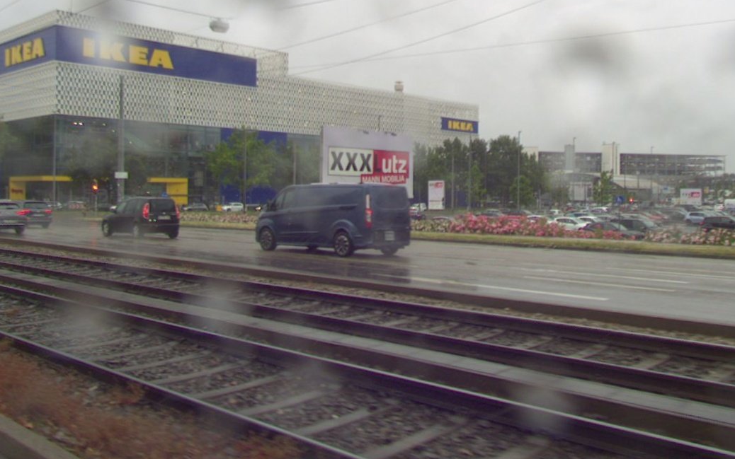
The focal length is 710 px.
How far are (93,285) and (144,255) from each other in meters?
4.35

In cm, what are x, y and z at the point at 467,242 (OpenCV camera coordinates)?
(397, 51, 2796)

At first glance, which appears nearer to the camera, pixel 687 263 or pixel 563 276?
pixel 563 276

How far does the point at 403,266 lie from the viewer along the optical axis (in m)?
16.0

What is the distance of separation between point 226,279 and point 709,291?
837cm

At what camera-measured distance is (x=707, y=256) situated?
848 inches

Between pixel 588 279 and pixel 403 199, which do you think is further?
pixel 403 199

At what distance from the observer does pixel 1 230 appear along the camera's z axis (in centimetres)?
2874

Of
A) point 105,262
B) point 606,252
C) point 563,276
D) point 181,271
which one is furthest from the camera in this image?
point 606,252

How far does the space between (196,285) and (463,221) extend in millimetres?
23518

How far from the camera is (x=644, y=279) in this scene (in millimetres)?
13656

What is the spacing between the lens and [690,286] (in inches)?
504

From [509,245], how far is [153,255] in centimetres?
1401

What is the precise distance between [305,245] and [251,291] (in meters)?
7.91

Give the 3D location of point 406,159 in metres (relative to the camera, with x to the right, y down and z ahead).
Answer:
(2.67, -4.61, 47.46)

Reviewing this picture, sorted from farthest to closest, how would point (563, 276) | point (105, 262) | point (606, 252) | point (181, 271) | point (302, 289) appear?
point (606, 252), point (105, 262), point (181, 271), point (563, 276), point (302, 289)

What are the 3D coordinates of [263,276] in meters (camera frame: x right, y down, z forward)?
(-2.07, 0.88, 14.19)

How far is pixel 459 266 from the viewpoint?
16.2 metres

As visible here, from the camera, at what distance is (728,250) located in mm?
21777

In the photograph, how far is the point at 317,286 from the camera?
12.4m

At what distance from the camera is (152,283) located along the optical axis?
13745 mm

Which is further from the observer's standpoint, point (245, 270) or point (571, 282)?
point (245, 270)

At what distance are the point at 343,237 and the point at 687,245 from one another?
15.0 meters
